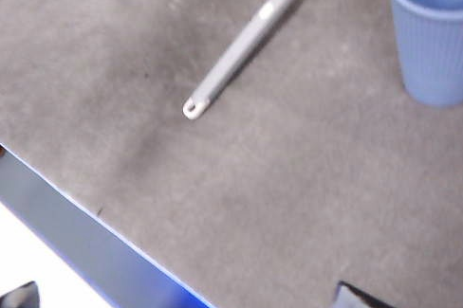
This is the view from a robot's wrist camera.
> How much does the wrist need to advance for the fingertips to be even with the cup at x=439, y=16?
15.2 centimeters
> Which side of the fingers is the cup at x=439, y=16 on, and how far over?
right 14.4 centimeters
